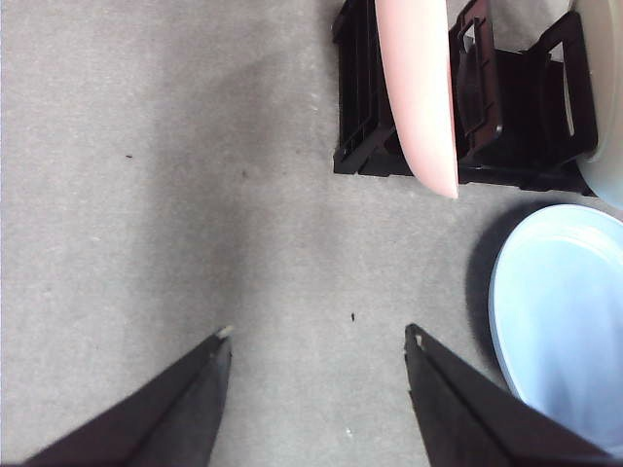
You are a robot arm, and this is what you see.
I need to line up with the blue plate at (557, 279). How far sideways (meters)?
Answer: 0.19 metres right.
What's the spacing between the jaw tips and the black rack at (518, 138) (meters)?
Answer: 0.30 metres.
Looking down the gripper's axis, how far ahead of the tips is the blue plate at (557, 279) (meters)?
Answer: 0.21 metres.
